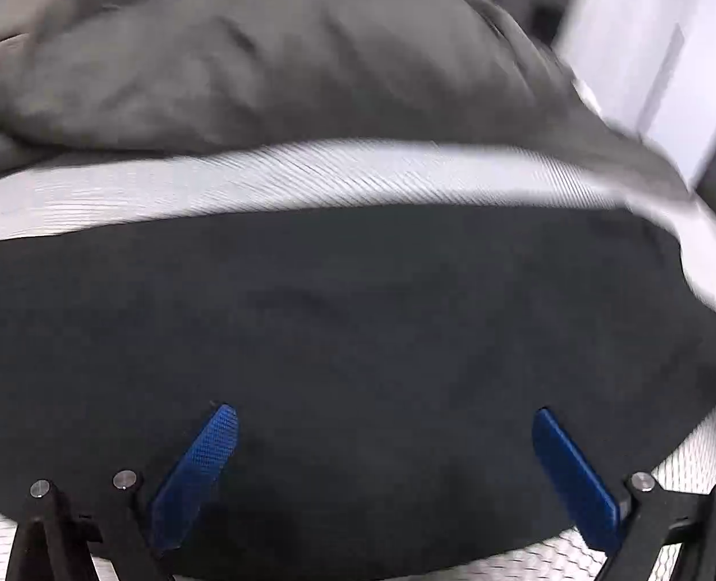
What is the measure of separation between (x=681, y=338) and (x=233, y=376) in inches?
15.74

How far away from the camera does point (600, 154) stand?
0.545 metres

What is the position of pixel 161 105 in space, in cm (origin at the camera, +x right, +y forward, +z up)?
(-26.2, 37.1, 24.5)

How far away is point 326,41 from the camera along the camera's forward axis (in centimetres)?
36.2

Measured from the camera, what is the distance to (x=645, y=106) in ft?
5.157

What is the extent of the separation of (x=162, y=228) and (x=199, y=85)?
0.783 feet

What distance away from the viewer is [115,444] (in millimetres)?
148

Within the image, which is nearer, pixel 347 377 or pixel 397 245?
pixel 347 377

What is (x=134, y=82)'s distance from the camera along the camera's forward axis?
1.154ft

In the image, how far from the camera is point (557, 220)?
0.366m

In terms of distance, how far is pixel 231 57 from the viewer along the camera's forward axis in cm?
37.0

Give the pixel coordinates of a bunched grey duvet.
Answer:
[256,57]

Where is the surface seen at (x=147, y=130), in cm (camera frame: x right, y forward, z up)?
(-27.9, 37.6, 21.2)

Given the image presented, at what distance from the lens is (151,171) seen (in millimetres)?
378

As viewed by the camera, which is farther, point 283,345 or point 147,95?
point 147,95

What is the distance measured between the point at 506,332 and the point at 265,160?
0.352 metres

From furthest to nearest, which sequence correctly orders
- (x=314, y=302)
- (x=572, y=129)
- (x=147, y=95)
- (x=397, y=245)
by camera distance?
1. (x=572, y=129)
2. (x=147, y=95)
3. (x=397, y=245)
4. (x=314, y=302)

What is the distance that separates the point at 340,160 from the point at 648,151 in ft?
2.598
